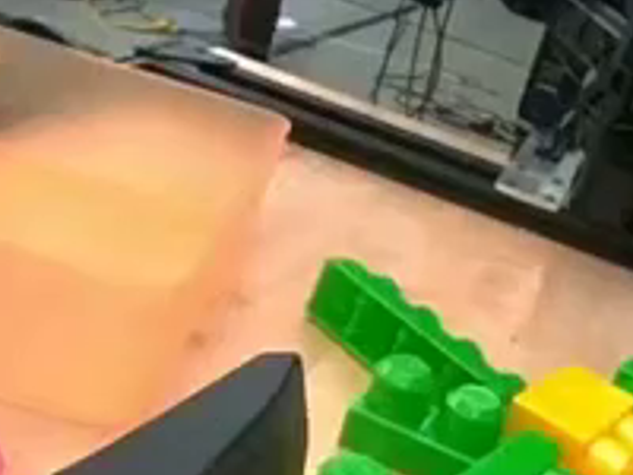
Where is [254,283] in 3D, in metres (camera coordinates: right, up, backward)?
(-0.030, -0.024, -0.547)

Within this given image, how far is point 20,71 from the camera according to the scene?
609mm

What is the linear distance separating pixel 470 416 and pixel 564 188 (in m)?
0.376

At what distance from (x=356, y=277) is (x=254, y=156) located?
0.122 m

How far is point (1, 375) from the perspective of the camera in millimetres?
403

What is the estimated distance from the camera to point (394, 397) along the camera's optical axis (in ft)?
1.375

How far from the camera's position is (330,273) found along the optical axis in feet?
1.687

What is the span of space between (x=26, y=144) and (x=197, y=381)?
23.1 centimetres

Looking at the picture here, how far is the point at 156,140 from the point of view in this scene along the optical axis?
61.5 centimetres

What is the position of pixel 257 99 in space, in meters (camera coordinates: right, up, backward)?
(-0.041, 0.103, -0.782)

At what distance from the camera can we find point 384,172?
0.750 metres

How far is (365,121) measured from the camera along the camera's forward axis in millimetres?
807

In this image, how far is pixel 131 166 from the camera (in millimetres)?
613

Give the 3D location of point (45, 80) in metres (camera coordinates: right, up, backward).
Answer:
(-0.151, 0.089, -0.615)

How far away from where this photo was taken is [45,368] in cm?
40.0

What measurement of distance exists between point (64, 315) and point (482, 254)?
0.338m

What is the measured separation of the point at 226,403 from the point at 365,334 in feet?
1.334
